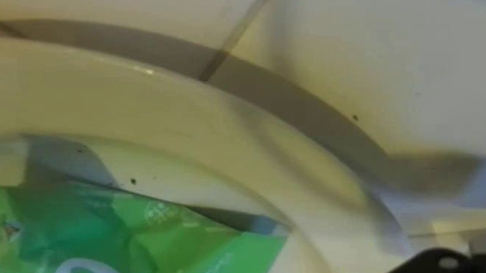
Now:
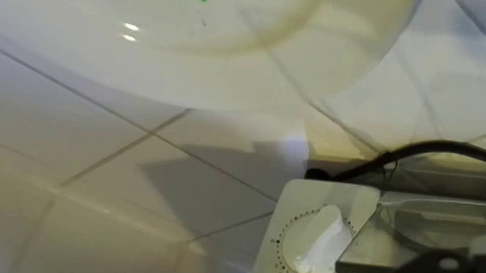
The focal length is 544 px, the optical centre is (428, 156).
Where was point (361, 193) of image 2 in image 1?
out of view
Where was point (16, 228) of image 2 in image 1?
out of view
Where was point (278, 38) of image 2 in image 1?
out of view
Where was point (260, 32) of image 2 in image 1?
out of view
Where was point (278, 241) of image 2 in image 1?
out of view
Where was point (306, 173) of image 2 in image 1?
out of view
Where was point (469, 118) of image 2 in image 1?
out of view
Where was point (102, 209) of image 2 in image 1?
out of view
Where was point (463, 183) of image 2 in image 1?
out of view
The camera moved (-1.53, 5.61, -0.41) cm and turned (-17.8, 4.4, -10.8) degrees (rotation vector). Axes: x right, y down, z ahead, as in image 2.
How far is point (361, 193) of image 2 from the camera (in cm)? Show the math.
In image 1: out of view, so can't triangulate
Depth ≈ 31.9 cm
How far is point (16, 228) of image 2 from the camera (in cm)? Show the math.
In image 1: out of view, so can't triangulate
Depth ≈ 38.9 cm
